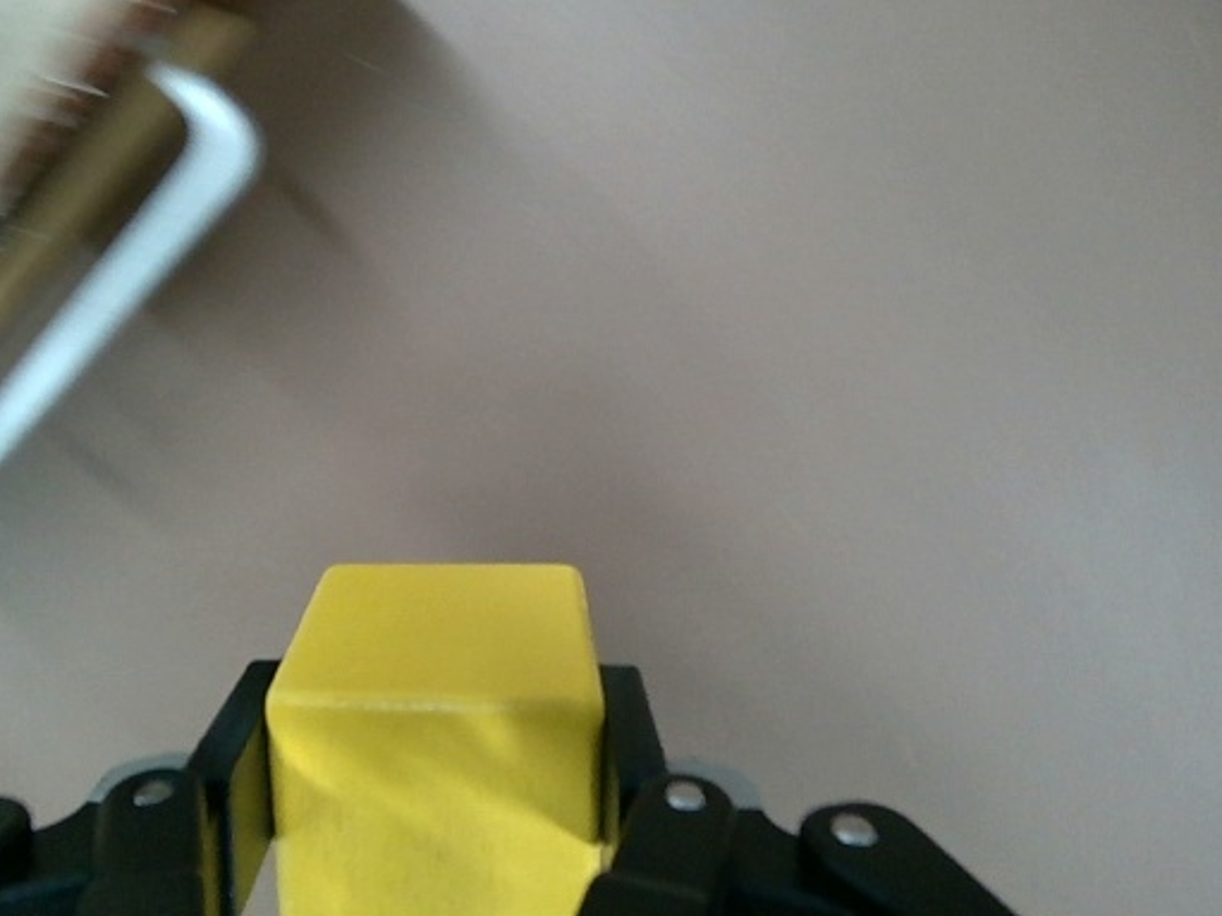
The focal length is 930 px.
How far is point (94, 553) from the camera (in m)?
0.462
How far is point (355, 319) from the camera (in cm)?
42.7
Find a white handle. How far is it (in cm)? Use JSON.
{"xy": [221, 159], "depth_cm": 27.7}
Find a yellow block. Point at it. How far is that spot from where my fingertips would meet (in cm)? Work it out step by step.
Where the fingertips would meet: at (449, 716), depth ≈ 16.4 cm
Yellow block: at (434, 709), depth ≈ 13.2 cm
Forward = object depth - fingertip depth = 13.2 - 16.4 = -3.2 cm
Right of the fingertips ≈ 0.0 cm
Down from the fingertips ≈ -1.2 cm
Straight-line distance = √(forward² + right² + down²) = √((-3.2)² + 0.0² + (-1.2)²) = 3.4 cm
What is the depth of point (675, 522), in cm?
43.0
